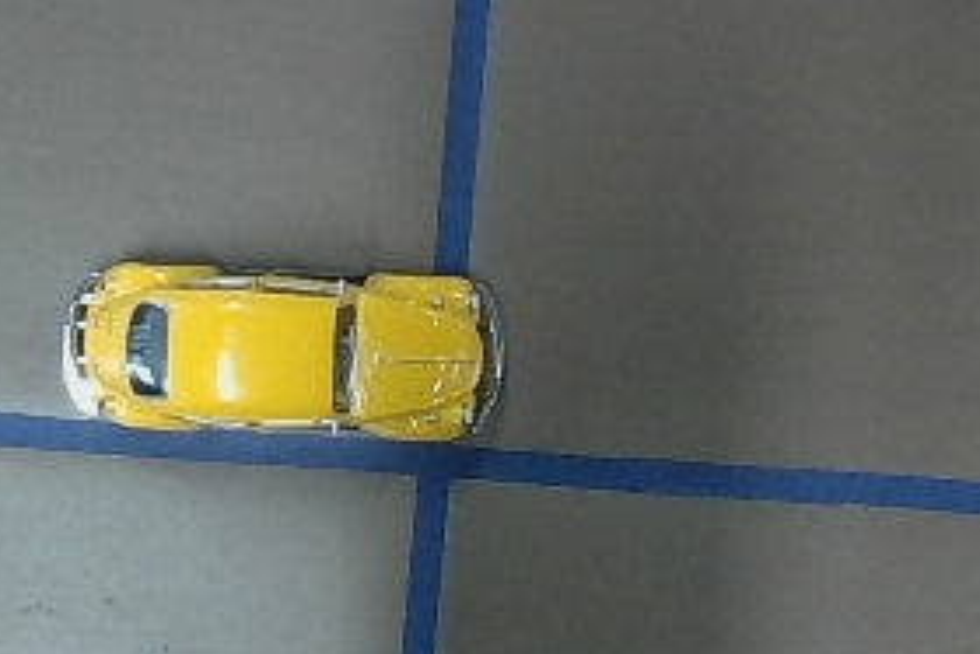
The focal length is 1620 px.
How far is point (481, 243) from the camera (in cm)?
48.0
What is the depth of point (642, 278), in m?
0.48
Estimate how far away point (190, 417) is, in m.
0.46
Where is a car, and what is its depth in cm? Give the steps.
Location: (390, 354)
Edge pixels: (280, 431), (286, 273)
Span in the image = √((286 − 280)² + (431 − 273)²) = 158 px
Real span ≈ 4.5 cm
Distance = focal length × real span / span in the image = 1620 × 4.5 / 158 = 46.1 cm
